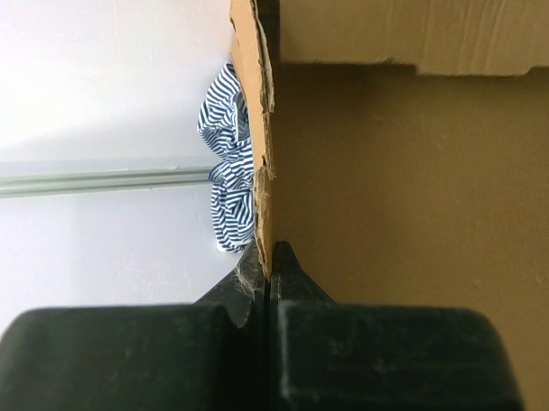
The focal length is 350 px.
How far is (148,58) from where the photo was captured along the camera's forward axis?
545mm

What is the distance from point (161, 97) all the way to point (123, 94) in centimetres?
6.2

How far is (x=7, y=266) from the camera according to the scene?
60.7cm

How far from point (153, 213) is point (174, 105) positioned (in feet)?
0.761

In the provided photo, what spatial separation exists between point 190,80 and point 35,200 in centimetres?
38.9

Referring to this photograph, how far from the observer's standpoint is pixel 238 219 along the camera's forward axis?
25.91 inches

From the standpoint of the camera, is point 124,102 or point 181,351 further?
point 124,102

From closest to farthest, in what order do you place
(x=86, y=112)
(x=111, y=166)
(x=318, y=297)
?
(x=318, y=297)
(x=86, y=112)
(x=111, y=166)

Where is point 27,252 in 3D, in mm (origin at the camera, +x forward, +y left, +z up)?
(628, 444, -85)

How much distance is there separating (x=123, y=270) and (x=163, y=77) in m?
0.360

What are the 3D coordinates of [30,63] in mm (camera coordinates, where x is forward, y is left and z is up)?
(501, 353, 205)

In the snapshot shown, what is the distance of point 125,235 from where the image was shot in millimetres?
698

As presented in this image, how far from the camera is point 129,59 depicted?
21.19 inches

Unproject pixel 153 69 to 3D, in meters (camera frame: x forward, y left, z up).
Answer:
(0.566, 0.195, 0.220)

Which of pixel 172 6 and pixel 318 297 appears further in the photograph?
pixel 172 6

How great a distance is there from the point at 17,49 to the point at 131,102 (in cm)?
17.1

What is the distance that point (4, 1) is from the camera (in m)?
0.429

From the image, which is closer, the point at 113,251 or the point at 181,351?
the point at 181,351

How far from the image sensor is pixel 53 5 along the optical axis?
0.447m

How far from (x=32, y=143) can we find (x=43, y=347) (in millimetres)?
730

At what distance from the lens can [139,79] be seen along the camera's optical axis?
0.573 m

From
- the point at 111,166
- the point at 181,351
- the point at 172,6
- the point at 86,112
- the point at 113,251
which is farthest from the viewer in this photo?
the point at 111,166

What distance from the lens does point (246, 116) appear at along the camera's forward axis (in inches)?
21.38
